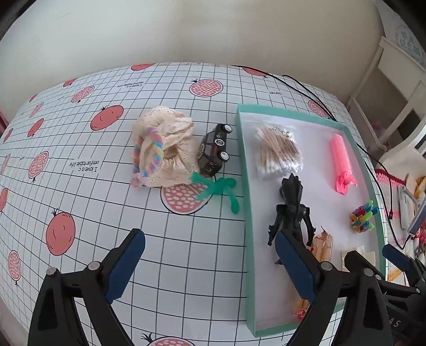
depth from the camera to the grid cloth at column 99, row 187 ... 7.6 inches
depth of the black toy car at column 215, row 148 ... 7.4 inches
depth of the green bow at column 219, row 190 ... 7.5 inches
